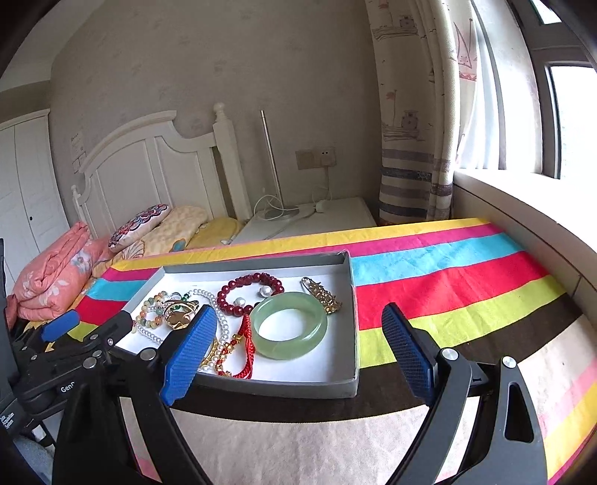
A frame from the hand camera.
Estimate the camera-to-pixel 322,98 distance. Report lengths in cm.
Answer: 84.4 centimetres.
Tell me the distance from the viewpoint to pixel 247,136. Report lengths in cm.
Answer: 95.7 centimetres.
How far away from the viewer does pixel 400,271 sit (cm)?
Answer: 27.0 centimetres.
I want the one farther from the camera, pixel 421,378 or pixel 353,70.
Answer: Pixel 353,70.
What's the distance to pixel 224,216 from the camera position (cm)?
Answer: 110.9 centimetres.
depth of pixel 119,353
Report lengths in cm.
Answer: 17.3 centimetres.
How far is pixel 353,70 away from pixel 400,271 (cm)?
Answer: 93.7 centimetres.
